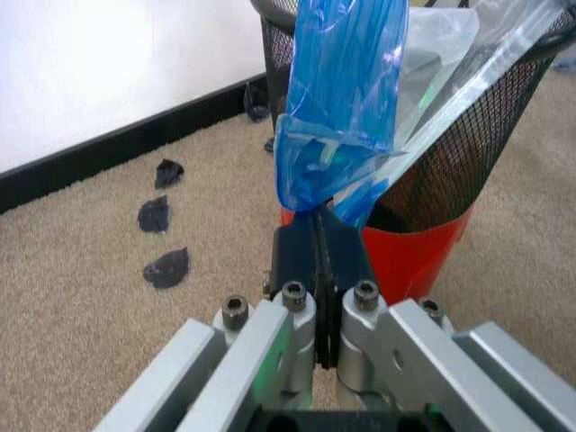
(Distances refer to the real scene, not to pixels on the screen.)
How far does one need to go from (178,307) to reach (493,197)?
488mm

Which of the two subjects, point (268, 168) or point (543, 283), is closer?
point (543, 283)

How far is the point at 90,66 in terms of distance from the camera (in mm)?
439

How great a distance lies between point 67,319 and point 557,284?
0.626m

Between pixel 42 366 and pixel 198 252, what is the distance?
200 mm

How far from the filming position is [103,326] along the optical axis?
35.8 cm

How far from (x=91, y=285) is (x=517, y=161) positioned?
0.691m

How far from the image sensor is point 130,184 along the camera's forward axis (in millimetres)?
495

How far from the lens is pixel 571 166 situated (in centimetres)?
48.9

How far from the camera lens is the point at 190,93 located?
537 mm

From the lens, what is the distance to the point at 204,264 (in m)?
0.405

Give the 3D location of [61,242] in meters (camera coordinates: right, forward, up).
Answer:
(-0.338, 0.432, -0.028)

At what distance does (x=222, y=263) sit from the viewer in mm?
405

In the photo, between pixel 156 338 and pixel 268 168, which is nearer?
pixel 156 338

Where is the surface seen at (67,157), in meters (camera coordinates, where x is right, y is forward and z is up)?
(-0.361, 0.474, 0.075)

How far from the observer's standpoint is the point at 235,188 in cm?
48.9

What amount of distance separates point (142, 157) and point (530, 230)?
2.095ft

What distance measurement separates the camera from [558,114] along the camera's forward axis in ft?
1.869

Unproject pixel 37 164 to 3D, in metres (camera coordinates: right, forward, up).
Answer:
(-0.398, 0.458, 0.064)

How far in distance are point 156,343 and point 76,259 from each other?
177 mm

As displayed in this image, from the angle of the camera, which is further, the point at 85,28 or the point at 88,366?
the point at 85,28
